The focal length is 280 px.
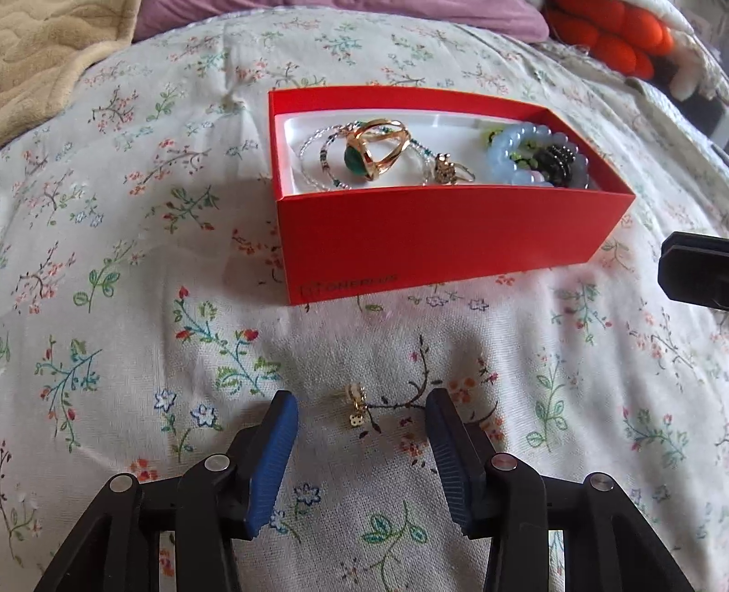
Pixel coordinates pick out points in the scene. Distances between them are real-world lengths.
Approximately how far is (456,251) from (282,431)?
0.097 metres

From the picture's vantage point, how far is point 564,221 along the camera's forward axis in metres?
0.135

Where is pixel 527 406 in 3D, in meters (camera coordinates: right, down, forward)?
(0.067, 0.042, 0.123)

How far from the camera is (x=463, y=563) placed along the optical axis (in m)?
0.090

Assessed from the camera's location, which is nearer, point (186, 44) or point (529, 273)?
point (529, 273)

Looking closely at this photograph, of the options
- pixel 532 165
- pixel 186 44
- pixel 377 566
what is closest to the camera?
pixel 377 566

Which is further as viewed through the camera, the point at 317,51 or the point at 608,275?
the point at 317,51

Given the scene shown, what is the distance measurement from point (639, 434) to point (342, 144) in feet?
0.675

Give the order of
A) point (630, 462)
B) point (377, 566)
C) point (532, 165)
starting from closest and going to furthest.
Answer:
1. point (377, 566)
2. point (630, 462)
3. point (532, 165)

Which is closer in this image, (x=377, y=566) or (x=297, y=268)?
(x=377, y=566)

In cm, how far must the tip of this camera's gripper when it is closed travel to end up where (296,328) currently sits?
3.8

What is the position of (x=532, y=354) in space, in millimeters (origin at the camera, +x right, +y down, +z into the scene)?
(75, 22, 135)

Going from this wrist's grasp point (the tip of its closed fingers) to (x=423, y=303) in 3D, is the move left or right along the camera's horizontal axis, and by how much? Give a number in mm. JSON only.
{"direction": "right", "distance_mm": 26}

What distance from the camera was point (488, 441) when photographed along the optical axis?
0.085 m

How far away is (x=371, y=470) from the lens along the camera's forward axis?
0.353 feet

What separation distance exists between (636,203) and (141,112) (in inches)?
17.99

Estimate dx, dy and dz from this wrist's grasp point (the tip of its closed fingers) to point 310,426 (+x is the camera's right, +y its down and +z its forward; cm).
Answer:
(-1.9, 0.8, -1.8)

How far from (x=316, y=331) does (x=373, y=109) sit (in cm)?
12.3

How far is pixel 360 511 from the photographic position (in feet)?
0.326

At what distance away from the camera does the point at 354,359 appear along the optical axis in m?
0.127

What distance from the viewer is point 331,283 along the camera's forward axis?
0.135 m

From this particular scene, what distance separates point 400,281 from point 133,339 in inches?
4.66

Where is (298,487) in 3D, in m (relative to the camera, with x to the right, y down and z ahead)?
(-0.023, 0.062, 0.101)

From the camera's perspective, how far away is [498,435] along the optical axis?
116mm

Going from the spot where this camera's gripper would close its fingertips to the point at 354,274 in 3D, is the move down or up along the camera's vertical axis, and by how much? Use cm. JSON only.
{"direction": "up", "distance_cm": 4.7}

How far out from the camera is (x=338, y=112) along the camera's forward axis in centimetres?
15.5

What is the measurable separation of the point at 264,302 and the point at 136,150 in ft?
0.564
